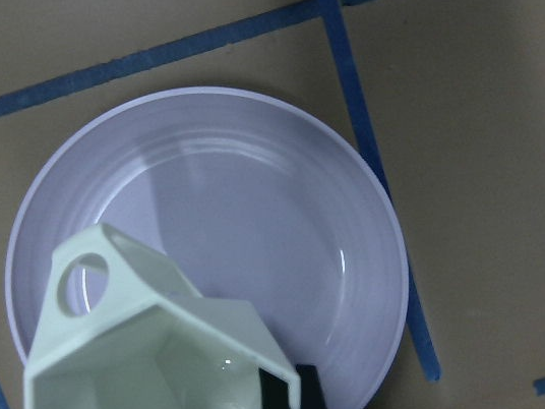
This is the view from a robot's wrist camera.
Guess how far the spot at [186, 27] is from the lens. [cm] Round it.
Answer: 24cm
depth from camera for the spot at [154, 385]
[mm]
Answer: 191mm
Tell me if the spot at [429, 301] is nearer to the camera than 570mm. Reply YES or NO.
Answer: YES
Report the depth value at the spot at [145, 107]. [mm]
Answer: 227mm
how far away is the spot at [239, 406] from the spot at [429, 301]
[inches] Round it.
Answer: 5in
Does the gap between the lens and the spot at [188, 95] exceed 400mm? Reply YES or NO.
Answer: NO
